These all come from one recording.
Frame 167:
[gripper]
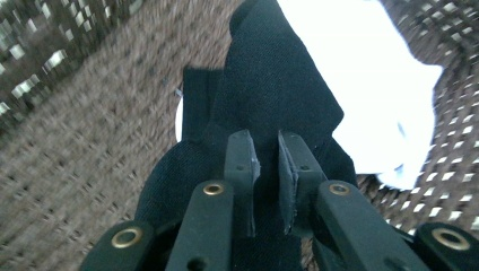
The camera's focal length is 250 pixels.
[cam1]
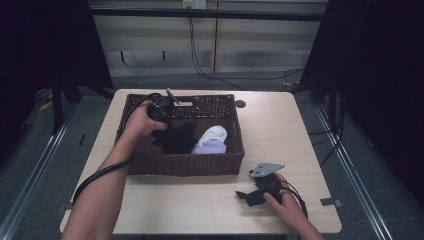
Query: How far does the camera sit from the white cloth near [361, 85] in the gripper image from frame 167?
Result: 192 mm
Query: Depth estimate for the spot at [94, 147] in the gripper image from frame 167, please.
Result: 178 mm
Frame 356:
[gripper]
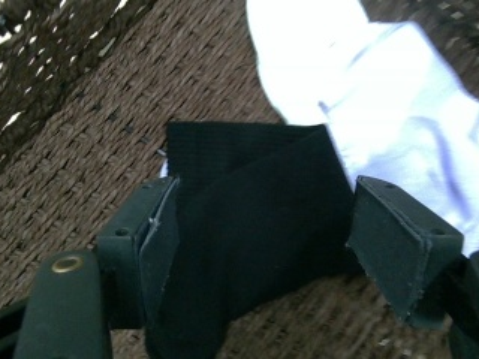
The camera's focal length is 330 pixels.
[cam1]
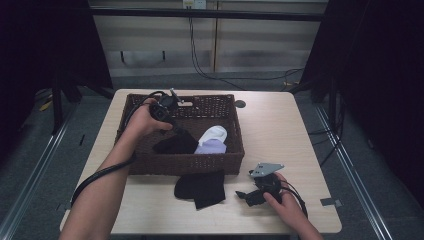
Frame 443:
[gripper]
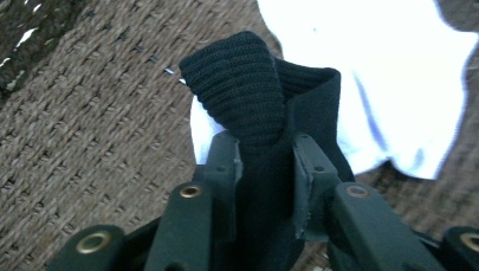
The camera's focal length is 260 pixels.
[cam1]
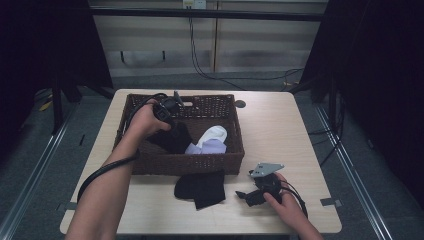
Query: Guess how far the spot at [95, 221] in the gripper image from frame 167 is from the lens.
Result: 174 mm
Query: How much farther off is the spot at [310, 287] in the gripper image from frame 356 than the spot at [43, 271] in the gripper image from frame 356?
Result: 133 mm
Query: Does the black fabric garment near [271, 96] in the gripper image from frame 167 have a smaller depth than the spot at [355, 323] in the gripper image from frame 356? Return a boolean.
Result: true
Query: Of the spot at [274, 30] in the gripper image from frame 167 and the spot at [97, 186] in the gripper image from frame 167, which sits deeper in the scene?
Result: the spot at [97, 186] in the gripper image from frame 167
